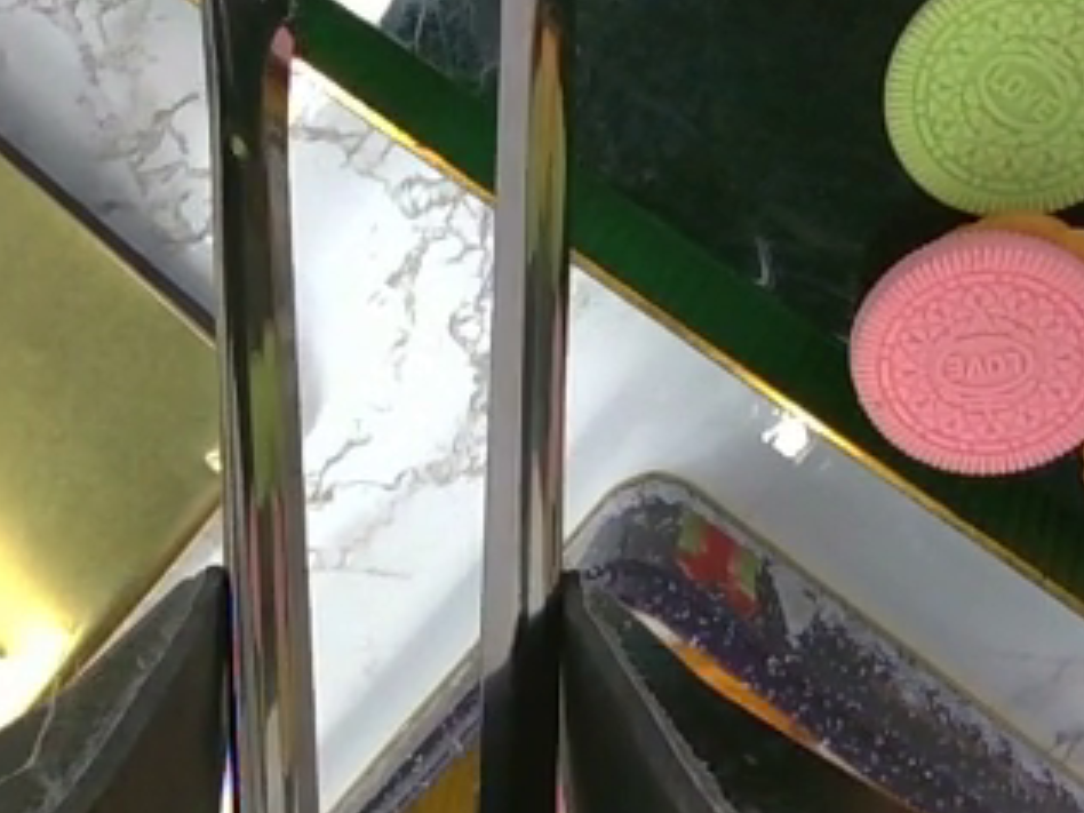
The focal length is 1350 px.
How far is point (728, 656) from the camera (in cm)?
23.8
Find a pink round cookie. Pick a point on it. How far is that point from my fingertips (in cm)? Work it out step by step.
Where the fingertips would meet: pixel (387, 619), depth ~ 14.9 cm
Pink round cookie: pixel (986, 341), depth ~ 23.0 cm
Forward = object depth - fingertip depth = 23.0 - 14.9 = 8.1 cm
Right of the fingertips ~ 10.2 cm
Down from the fingertips ~ -3.6 cm
Total distance = sqrt(forward**2 + right**2 + down**2) = sqrt(8.1**2 + 10.2**2 + (-3.6)**2) = 13.5 cm
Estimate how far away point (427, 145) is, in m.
0.250
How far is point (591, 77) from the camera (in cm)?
25.6
